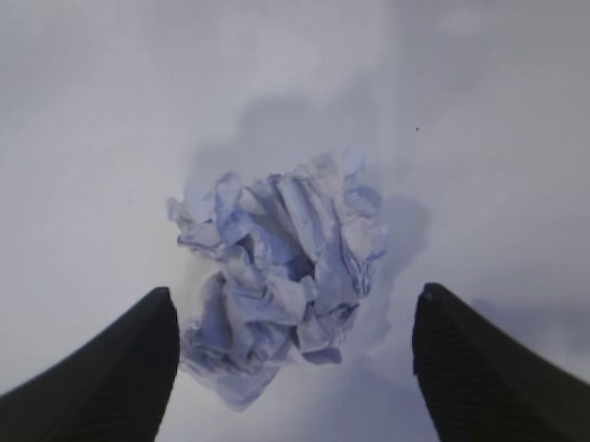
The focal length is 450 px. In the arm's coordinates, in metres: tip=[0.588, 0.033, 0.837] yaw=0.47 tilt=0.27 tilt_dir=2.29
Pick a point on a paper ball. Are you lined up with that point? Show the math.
Paper ball: pixel (281, 271)
Spot straight below the gripper: (291, 298)
Offset right in the picture ≈ -0.003 m
Offset up in the picture ≈ 0.006 m
Picture right, in the arm's axes = (cos(yaw), sin(yaw)) = (cos(0.47), sin(0.47)) = (0.892, 0.453)
Picture up, in the arm's axes = (-sin(yaw), cos(yaw)) = (-0.453, 0.892)
Move = offset right * picture right + offset up * picture up = -0.003 * (0.892, 0.453) + 0.006 * (-0.453, 0.892) = (-0.005, 0.004) m
New position = tip + move = (0.588, 0.033) + (-0.005, 0.004) = (0.583, 0.037) m
Distance to move = sqrt((-0.005)^2 + 0.004^2) = 0.006 m
Lined up (within 0.02 m)? 0.006 < 0.02, so yes
